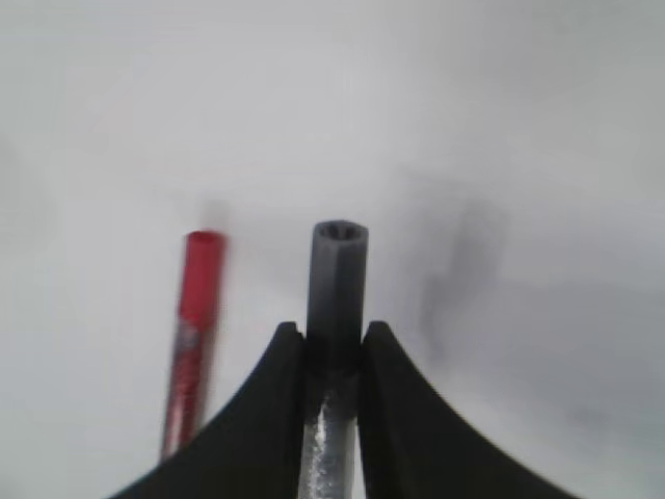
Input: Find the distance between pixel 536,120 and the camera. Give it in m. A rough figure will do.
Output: Approximately 0.13 meters.
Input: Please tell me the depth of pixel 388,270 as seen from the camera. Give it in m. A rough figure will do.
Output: 0.16 meters or so.
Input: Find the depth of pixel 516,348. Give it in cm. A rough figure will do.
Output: Estimated at 16 centimeters.
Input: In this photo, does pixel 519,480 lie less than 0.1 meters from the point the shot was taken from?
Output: Yes
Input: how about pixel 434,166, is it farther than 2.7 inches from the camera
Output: Yes
